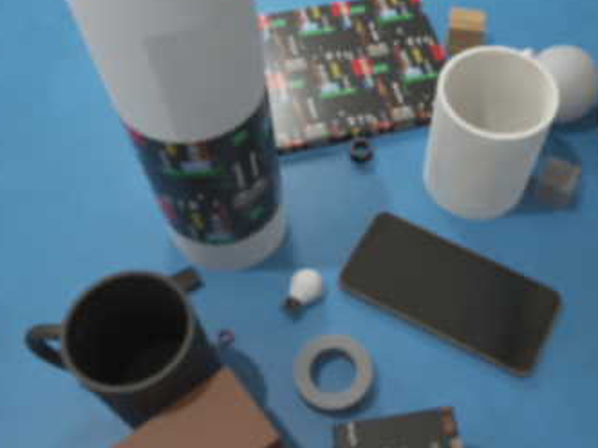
Input: Check whether the distance from the camera to point (467, 295) exceeds 30 centimetres. Yes or no?
Output: yes
Input: Could you check which is nearer to the camera, the phone at pixel (452, 293) or the book at pixel (351, 71)?
Output: the phone
Input: Quick check: how far is the block at pixel (555, 183) from point (308, 82)? A rough figure will do.
Output: 23 centimetres
Input: Report the depth value at the block at pixel (555, 183). A rough figure will do.
Output: 51 centimetres
Input: Depth estimate for point (320, 443), please. A rough figure will do.
Output: 44 centimetres
Input: How far is point (308, 82) from where the picture was taken? A rough figure will do.
Output: 59 centimetres
Input: Give the 3D distance separating the phone at pixel (452, 293) and the book at pixel (351, 71). A rough figure will do.
Output: 22 centimetres
